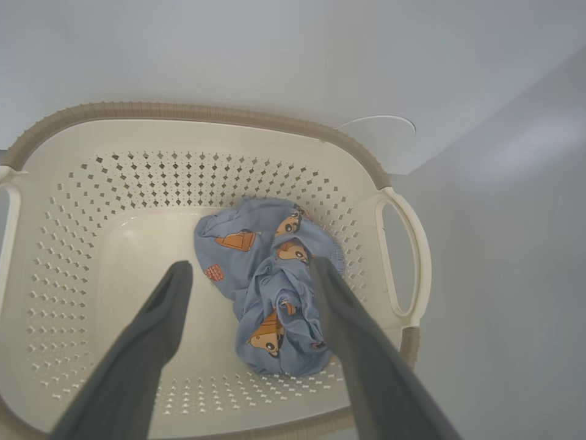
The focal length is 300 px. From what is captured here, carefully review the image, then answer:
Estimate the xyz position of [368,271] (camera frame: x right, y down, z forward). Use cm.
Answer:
(6.2, 4.2, 26.1)

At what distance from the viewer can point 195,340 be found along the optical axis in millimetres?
299

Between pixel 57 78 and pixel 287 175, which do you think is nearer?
pixel 57 78

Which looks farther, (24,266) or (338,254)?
(338,254)

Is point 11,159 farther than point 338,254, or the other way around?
point 338,254

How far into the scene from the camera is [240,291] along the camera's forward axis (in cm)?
28.6

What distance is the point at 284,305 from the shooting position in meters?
0.246

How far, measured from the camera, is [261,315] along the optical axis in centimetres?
26.4

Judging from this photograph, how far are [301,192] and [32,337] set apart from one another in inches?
9.62

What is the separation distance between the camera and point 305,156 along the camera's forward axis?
25.7 cm

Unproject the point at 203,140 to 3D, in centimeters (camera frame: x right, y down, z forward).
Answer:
(-7.2, -6.4, 23.3)

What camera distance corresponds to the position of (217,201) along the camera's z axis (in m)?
0.311

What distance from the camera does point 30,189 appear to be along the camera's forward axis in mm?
175

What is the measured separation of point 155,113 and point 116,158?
0.185 feet

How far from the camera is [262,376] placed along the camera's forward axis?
10.84 inches

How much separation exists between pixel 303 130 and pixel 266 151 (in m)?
0.038

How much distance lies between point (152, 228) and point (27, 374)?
0.526 ft

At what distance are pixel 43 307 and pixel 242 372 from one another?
17.4 cm

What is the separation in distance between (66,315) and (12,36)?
203mm

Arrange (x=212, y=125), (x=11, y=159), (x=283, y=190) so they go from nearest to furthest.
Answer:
(x=11, y=159), (x=212, y=125), (x=283, y=190)

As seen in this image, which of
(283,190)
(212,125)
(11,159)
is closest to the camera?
(11,159)

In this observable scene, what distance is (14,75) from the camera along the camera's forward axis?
17.9 centimetres

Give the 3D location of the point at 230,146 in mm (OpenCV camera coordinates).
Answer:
(-52, -62, 244)
